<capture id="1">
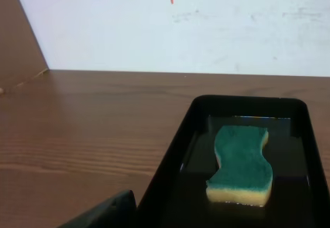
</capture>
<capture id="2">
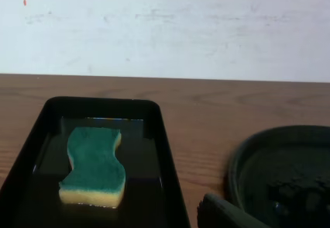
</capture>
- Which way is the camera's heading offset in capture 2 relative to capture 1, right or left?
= right
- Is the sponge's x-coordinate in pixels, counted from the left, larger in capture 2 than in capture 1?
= no
